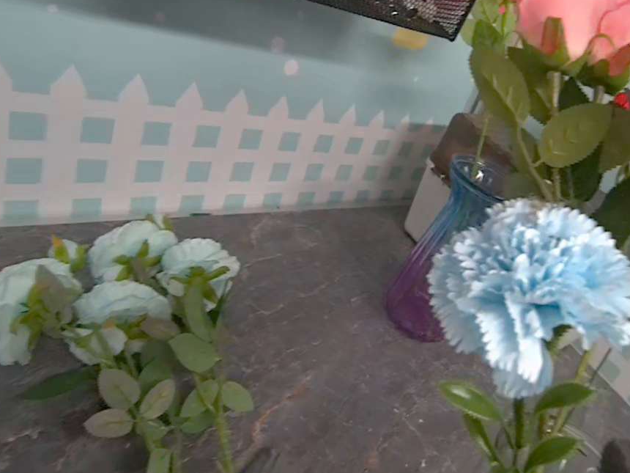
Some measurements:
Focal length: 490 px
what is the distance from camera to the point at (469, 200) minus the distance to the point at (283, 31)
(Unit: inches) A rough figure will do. about -4 in
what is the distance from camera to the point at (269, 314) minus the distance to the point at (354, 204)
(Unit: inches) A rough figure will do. about -12 in
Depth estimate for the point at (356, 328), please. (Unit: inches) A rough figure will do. about 25 in
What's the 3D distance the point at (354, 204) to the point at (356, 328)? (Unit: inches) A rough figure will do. about 13 in
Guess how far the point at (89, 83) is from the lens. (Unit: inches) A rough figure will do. about 23 in
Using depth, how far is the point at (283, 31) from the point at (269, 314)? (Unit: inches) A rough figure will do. about 13 in
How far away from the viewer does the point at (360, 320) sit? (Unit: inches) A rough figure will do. about 25 in
